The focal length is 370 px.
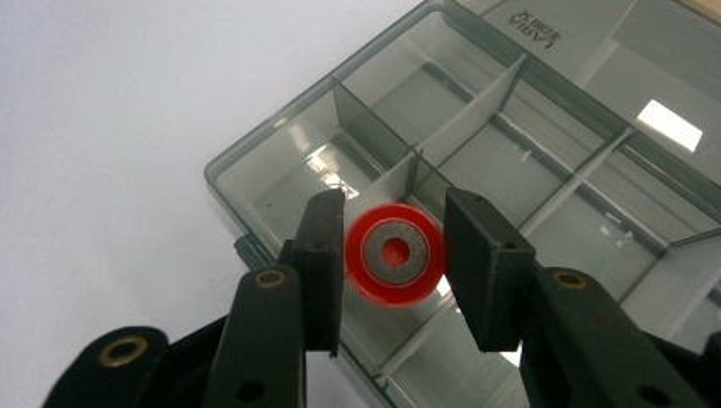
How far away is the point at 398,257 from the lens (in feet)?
0.293

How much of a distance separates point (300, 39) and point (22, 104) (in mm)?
158

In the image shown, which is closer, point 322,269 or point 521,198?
point 322,269

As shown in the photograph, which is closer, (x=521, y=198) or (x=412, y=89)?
(x=521, y=198)

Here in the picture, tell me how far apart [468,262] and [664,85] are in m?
0.184

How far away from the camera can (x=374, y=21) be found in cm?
21.2

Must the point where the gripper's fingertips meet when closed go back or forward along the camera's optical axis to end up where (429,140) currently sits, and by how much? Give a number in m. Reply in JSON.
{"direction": "forward", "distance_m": 0.026}

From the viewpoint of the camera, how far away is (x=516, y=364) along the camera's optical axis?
14.7 centimetres

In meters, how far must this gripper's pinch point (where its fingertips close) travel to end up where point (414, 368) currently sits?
0.071

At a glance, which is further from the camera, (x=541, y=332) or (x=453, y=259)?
(x=453, y=259)

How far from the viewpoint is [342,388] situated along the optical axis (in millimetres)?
148

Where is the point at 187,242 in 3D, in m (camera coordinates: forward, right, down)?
(0.173, -0.080, 0.018)

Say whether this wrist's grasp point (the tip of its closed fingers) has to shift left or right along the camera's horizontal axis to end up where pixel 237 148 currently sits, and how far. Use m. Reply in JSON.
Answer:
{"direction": "left", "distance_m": 0.056}

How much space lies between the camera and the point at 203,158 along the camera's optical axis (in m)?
0.187

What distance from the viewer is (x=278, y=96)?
19.8 centimetres

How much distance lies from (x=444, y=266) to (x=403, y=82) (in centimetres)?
12.7

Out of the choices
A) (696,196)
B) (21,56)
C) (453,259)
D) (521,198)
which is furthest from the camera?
(21,56)

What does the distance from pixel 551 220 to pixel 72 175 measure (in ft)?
0.774

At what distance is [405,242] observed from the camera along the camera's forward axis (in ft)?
0.290

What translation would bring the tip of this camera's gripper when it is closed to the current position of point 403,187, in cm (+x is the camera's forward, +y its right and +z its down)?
(4.6, 1.0, -1.3)

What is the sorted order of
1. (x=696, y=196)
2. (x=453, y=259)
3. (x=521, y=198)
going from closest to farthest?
(x=453, y=259)
(x=696, y=196)
(x=521, y=198)

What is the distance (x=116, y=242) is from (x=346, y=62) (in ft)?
0.446

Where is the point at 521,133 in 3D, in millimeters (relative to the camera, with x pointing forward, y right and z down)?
(182, 80, -35)

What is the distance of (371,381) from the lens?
0.370ft

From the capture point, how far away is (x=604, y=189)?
169mm

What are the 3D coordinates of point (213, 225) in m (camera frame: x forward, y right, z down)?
(0.175, -0.069, 0.010)

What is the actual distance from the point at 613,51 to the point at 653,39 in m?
0.024
